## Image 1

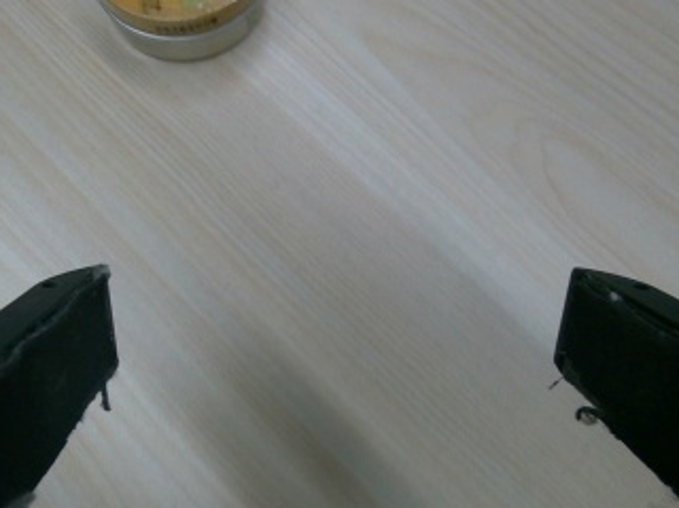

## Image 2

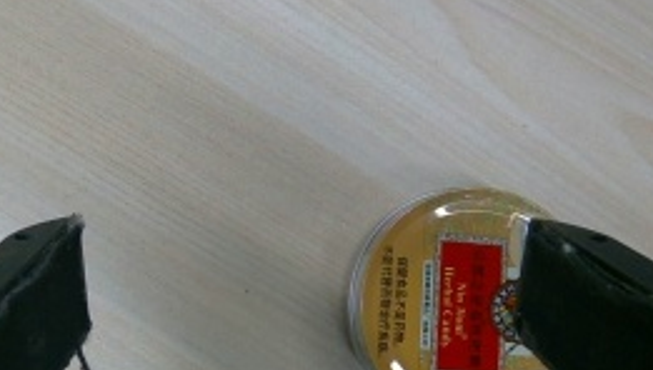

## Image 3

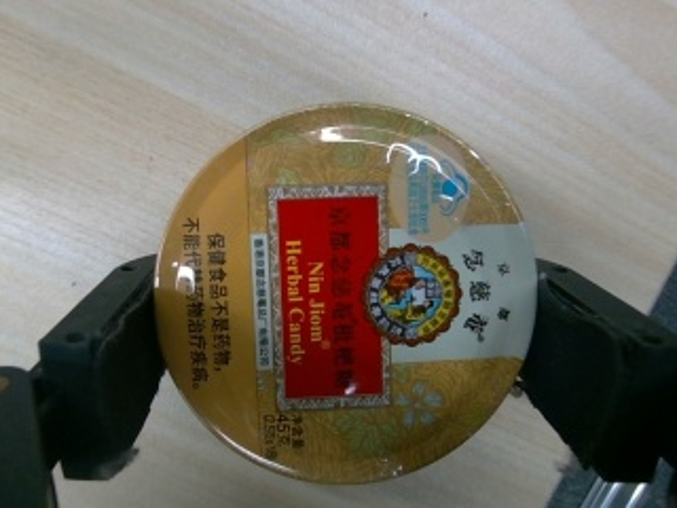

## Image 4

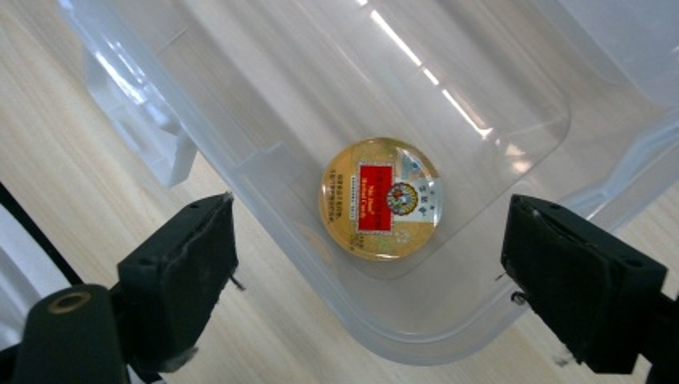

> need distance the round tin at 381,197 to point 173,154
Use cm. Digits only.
10.7
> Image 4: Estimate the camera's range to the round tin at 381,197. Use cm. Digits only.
19.5
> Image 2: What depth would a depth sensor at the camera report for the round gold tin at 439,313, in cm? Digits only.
15.3
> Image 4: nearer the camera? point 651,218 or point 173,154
point 173,154
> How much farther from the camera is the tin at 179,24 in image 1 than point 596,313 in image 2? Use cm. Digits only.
8.9
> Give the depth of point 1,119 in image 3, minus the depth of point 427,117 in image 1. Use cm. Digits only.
-9.8
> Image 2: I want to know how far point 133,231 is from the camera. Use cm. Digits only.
16.5
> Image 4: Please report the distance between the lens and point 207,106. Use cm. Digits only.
22.4
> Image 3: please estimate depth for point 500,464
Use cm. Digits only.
11.5
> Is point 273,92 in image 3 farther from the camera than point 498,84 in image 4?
no
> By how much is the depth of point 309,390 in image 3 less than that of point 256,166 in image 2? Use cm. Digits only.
9.3
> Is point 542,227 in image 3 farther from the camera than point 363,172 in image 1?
no
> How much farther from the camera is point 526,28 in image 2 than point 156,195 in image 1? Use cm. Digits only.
2.8
